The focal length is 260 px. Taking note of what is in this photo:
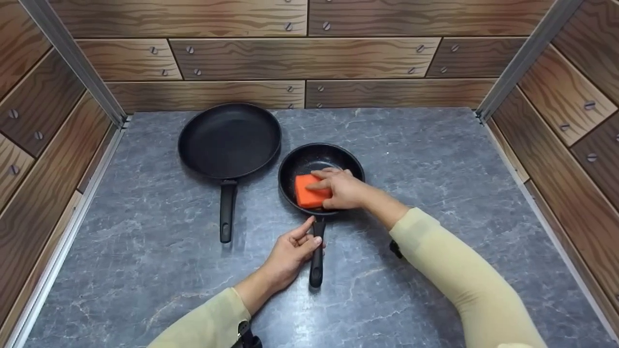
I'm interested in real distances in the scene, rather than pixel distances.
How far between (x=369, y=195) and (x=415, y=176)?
0.802 ft

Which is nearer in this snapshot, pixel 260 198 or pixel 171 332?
pixel 171 332

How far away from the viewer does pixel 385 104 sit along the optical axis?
2.814 feet

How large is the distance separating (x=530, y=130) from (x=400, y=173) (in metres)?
0.384

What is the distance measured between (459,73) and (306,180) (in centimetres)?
55.7

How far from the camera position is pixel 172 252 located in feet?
1.911

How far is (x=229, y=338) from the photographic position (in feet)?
1.433

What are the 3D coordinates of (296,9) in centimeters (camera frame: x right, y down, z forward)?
(-0.7, -37.3, 61.6)

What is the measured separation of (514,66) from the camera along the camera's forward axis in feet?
2.433

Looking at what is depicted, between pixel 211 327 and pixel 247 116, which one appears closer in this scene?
pixel 211 327

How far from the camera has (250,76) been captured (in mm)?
763

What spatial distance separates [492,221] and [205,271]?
67.6 centimetres

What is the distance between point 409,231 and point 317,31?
1.701 ft

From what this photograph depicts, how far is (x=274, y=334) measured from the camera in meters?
0.494

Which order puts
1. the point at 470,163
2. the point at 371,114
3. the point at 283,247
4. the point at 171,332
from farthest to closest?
1. the point at 371,114
2. the point at 470,163
3. the point at 283,247
4. the point at 171,332

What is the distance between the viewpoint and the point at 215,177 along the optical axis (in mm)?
692

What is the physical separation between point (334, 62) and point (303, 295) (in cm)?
59.5

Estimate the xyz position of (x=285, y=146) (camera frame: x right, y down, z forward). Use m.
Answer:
(-0.041, -0.064, 0.762)

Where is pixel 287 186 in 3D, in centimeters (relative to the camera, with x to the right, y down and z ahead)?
(-3.2, 4.7, 67.7)

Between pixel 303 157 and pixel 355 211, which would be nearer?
pixel 355 211

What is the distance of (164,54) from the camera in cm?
69.6

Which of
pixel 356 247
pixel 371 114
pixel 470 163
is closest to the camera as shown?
pixel 356 247

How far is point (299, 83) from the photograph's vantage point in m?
0.785
